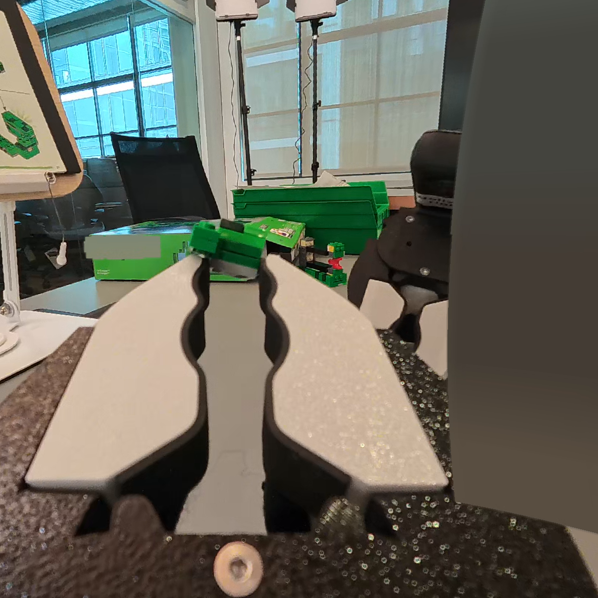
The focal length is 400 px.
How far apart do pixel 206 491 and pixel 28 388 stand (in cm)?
16.1

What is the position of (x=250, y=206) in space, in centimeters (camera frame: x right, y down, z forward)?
(-10.6, -19.0, 81.2)

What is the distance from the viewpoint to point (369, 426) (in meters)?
0.076

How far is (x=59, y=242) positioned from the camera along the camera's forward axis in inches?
130.87

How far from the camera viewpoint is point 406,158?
4.241 meters

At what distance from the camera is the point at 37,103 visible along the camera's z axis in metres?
0.394

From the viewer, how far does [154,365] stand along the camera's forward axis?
8.1 centimetres

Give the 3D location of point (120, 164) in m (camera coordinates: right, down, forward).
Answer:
(-0.652, -0.489, 1.360)

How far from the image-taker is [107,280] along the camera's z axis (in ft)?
2.073

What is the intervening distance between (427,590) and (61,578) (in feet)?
0.143

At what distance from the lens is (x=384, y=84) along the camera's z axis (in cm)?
411.4

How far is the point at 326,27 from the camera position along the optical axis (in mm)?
4100

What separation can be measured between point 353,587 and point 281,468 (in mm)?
26

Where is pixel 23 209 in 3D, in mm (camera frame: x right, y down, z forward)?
(-2543, -832, 3326)

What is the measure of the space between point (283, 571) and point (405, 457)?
0.029 m

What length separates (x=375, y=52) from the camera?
4056mm
